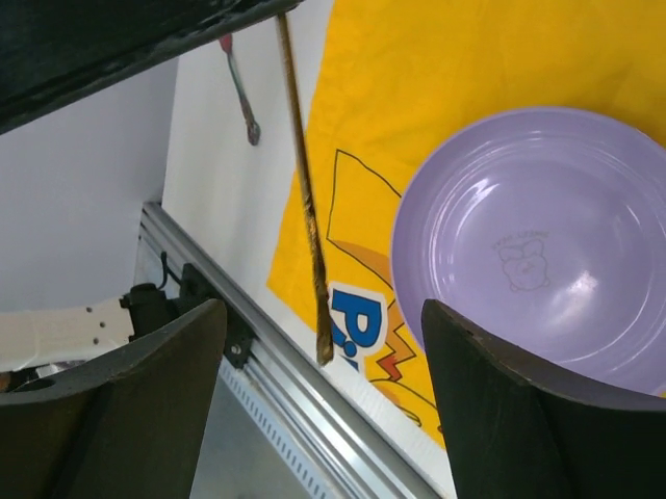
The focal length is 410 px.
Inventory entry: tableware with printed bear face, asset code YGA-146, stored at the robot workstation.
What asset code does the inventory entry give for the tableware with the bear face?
The asset code given is YGA-146.

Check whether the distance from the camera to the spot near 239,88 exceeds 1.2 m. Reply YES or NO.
NO

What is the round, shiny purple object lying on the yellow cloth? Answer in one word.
Plate

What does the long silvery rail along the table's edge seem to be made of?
It seems to be made of metal, probably aluminium.

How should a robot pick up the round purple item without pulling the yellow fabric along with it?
It should grip the item by its raised rim and lift it straight up, without pinching the fabric underneath.

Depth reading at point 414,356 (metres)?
0.355 m

